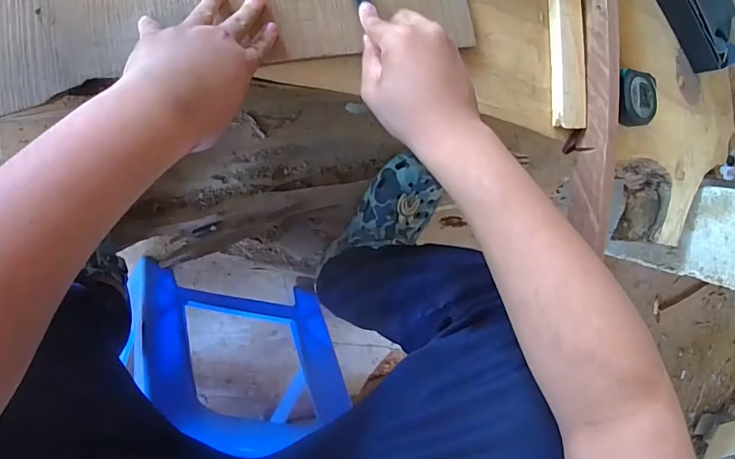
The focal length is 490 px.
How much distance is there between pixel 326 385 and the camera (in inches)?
27.25

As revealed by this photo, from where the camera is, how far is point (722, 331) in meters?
2.015

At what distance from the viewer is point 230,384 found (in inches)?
37.31

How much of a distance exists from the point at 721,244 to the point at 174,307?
0.920 m

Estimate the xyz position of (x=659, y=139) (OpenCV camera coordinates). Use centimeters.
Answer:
(45.5, -13.3, 64.3)

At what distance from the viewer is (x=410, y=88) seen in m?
0.335

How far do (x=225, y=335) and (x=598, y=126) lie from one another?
0.751 metres

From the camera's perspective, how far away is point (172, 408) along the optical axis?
0.507 metres

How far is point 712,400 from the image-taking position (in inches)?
81.39

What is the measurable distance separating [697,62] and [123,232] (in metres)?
0.950

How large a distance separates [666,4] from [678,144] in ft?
0.768

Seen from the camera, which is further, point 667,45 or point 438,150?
point 667,45

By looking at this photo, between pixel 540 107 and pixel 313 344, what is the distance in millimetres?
505

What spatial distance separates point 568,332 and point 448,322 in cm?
17.6

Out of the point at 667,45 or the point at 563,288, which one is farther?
the point at 667,45

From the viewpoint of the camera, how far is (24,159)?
177 mm

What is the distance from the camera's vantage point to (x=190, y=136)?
243 mm

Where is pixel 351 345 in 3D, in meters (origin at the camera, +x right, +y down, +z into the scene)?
(-0.032, 0.252, 1.030)

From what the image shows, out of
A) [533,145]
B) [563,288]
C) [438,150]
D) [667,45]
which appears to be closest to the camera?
[563,288]

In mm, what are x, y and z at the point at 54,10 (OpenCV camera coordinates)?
(-249, -178, 302)

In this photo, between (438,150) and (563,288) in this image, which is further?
(438,150)

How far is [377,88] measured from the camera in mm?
356

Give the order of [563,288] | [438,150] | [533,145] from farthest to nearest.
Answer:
[533,145]
[438,150]
[563,288]
